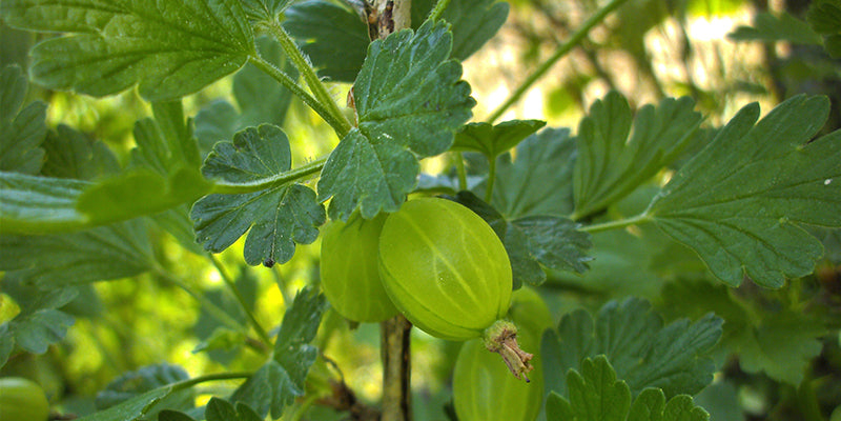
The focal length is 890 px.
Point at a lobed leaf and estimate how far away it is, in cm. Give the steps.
Pixel: (396, 121)
Edges: (346, 218), (445, 24)
Size in the image = √((445 - 346)² + (218 - 24)²) = 218 px
Real size ≈ 2.9 cm
Distance from the camera = focal length · real size / size in the image = 890 · 2.9 / 218 = 11.8 cm
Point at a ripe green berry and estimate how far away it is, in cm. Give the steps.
Pixel: (445, 268)
Edges: (401, 207), (488, 326)
Size in the image = √((488 - 401)² + (326 - 207)²) = 147 px
Real size ≈ 2.0 cm
Distance from the camera = focal length · real size / size in the image = 890 · 2.0 / 147 = 12.1 cm
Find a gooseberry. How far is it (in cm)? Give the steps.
Pixel: (354, 269)
Edges: (348, 219), (363, 321)
Size in the image = √((363 - 348)² + (321 - 219)²) = 103 px
Real size ≈ 1.6 cm
Distance from the camera = focal length · real size / size in the image = 890 · 1.6 / 103 = 13.8 cm
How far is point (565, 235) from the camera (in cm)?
14.5
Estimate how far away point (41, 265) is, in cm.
16.5
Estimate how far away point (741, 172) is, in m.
0.151
